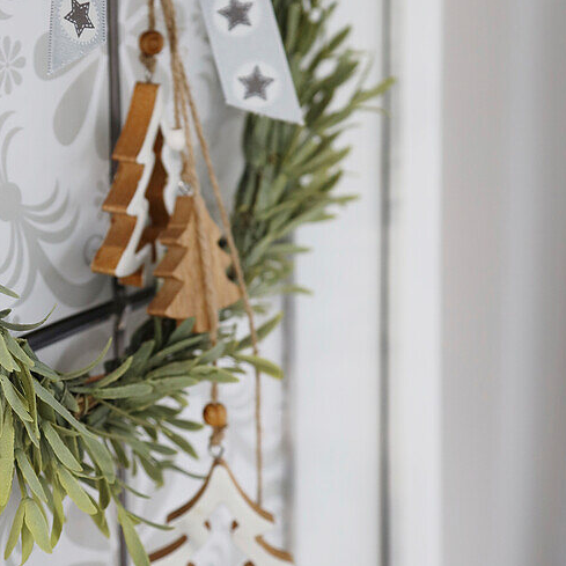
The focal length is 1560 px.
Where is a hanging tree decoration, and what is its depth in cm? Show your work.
Position in the image: (140, 186)
Edge pixels: (125, 284), (146, 34)
Span in pixels = √((146 − 125)² + (284 − 34)²) = 251 px
Actual span ≈ 8.9 cm
Distance from the camera = focal length × actual span / span in pixels = 1560 × 8.9 / 251 = 55.3 cm
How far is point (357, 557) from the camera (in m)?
0.741
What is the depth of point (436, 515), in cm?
73.5
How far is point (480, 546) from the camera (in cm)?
72.1
